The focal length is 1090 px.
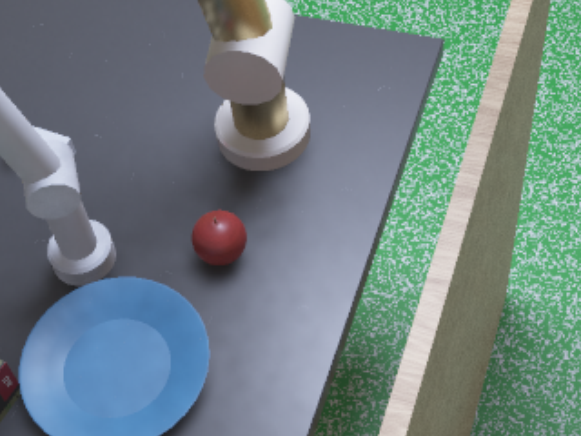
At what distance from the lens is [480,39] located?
2314 millimetres

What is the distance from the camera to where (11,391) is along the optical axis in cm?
120.2

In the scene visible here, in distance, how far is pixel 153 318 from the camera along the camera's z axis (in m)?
1.26

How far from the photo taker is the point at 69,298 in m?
1.27

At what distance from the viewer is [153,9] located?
156.2 cm

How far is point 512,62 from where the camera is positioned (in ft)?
3.53

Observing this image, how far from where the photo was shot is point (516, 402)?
184.4 centimetres

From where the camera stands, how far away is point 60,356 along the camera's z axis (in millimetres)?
1240
